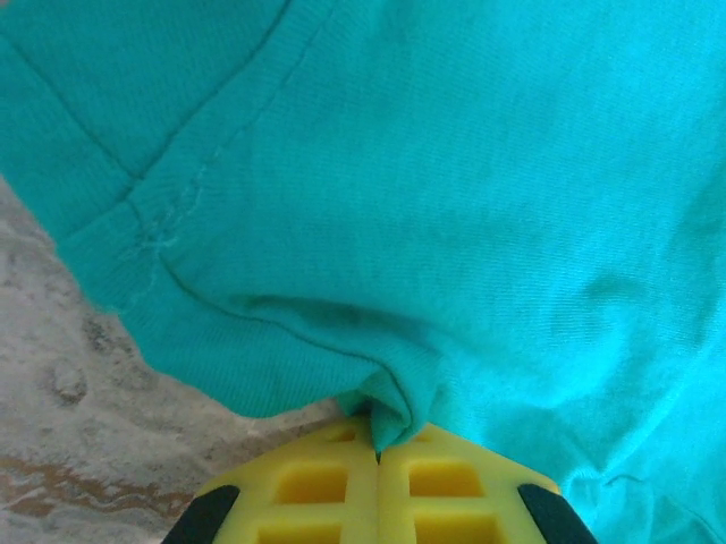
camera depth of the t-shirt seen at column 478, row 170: 7.6 cm
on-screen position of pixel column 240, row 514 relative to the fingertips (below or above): below
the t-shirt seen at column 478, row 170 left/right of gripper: right
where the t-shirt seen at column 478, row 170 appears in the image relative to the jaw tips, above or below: above
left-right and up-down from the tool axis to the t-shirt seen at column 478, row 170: 1.7 cm to the right, 5.5 cm up
